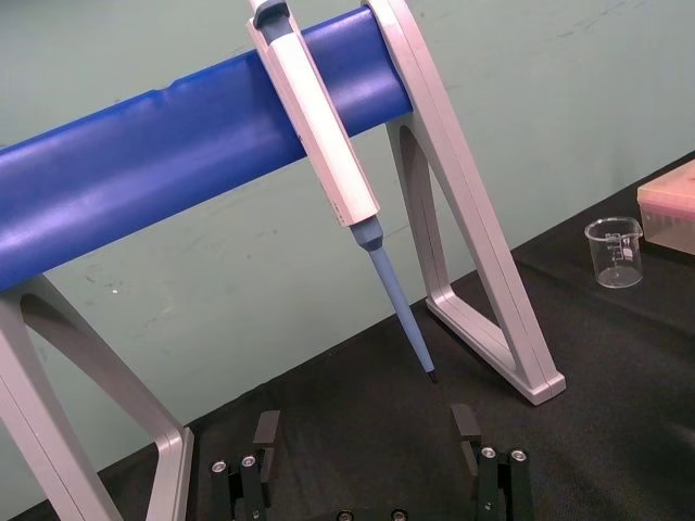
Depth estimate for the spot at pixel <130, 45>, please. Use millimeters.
540 millimeters
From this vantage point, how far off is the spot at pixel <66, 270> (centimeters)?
59.1 centimeters
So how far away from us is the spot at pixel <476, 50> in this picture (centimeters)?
66.1 centimeters
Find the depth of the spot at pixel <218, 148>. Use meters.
0.245 meters
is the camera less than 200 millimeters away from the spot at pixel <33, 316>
no
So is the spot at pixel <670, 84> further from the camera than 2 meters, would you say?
no
